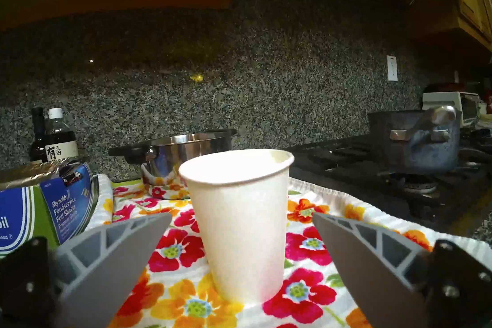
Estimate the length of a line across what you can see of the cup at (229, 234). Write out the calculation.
Real size ~ 12.2 cm
Endpoints: (224, 297), (237, 150)
Size in pixels = sqrt((237 - 224)**2 + (297 - 150)**2) = 148 px
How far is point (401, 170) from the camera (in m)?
0.32
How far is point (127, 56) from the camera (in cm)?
52.9
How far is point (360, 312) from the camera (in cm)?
12.9
